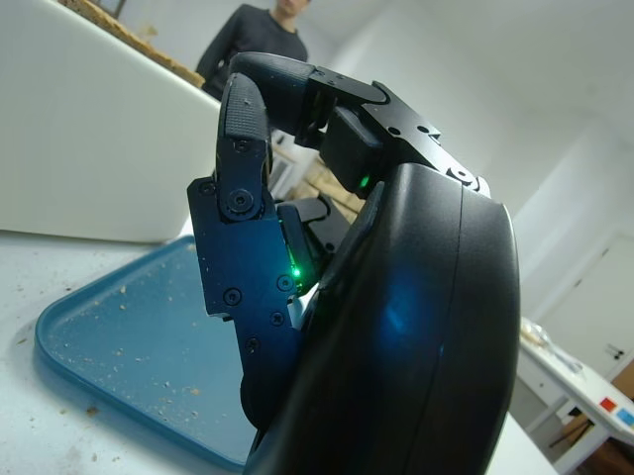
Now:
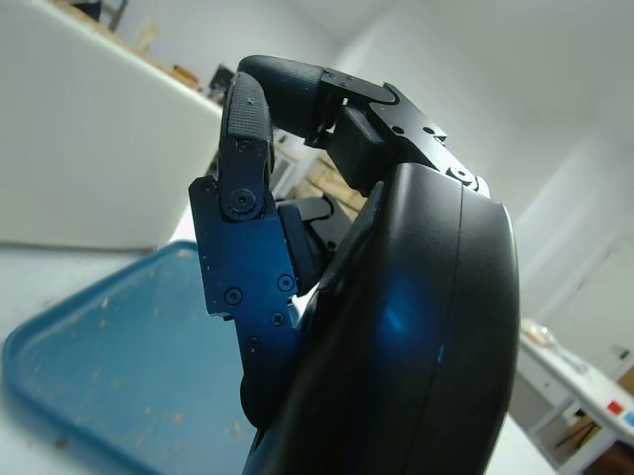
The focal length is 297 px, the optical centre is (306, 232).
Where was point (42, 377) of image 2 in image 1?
[72, 353]
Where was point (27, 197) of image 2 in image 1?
[51, 190]
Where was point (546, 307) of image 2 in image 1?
[542, 305]
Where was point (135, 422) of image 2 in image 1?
[157, 394]
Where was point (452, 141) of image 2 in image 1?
[448, 138]
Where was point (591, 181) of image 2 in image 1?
[586, 182]
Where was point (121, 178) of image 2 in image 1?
[137, 174]
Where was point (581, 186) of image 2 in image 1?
[576, 187]
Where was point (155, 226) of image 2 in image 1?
[166, 219]
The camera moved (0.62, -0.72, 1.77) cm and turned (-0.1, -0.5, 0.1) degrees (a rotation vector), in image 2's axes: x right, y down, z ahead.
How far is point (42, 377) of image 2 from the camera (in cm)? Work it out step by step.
Match in image 1: (72, 353)
Lens distortion: too large to triangulate
Depth: about 15.7 cm
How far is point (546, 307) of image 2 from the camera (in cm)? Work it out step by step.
Match in image 1: (542, 305)
Lens distortion: small
Without the rotation = (542, 305) rotated by (0.1, 0.5, -0.1) degrees = (546, 305)
Parallax in y = 305 - 307 = -2 px, too small to triangulate
Depth: about 312.7 cm
